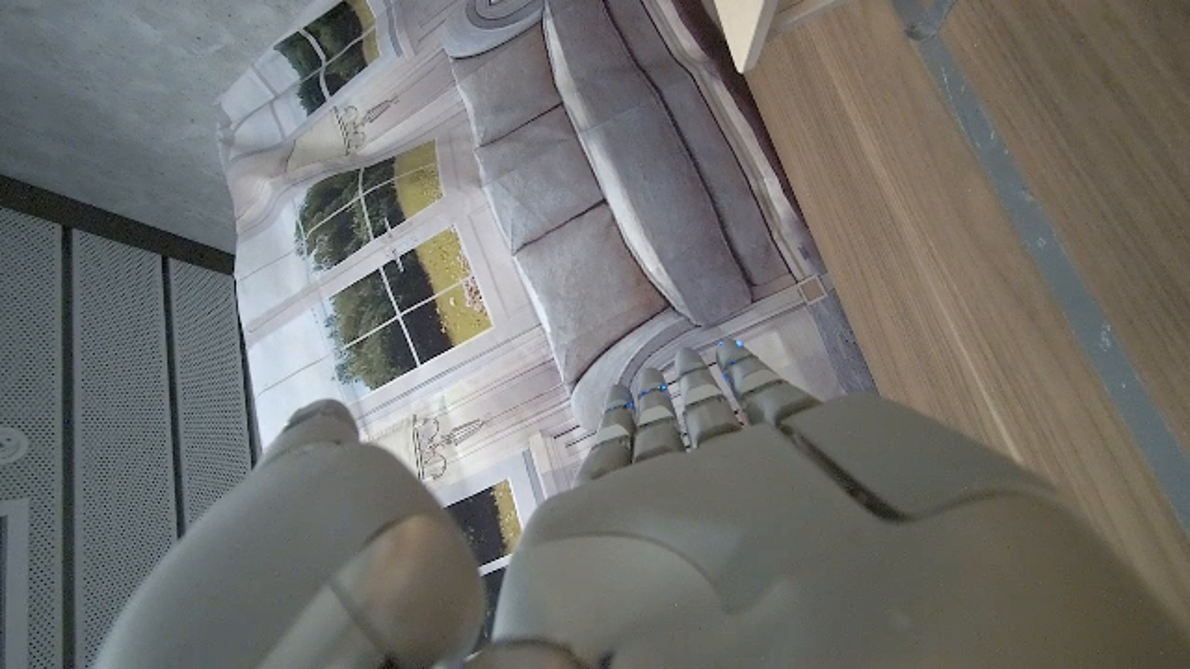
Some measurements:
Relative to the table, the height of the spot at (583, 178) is 241 mm.
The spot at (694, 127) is 83 mm above the table.
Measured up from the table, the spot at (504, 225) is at 365 mm.
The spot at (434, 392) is 538 mm above the table.
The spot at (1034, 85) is 0 mm above the table.
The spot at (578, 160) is 240 mm above the table.
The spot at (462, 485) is 517 mm above the table.
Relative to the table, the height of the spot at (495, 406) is 451 mm.
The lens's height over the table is 191 mm.
